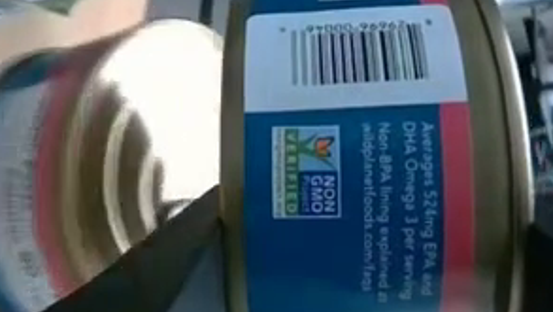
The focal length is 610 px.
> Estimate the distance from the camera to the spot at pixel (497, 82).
0.089m
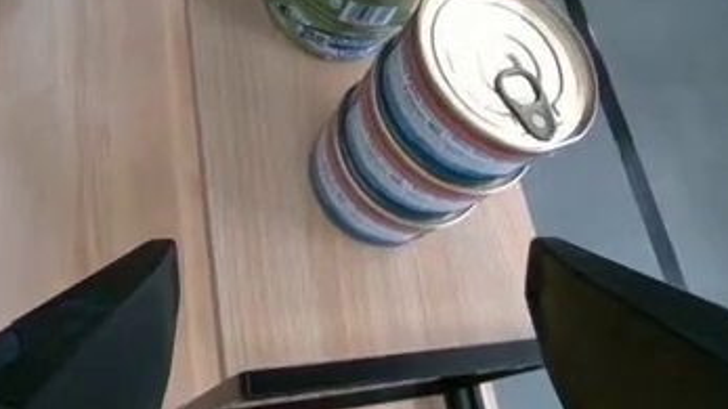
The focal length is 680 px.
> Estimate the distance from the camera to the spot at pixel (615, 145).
2.022m
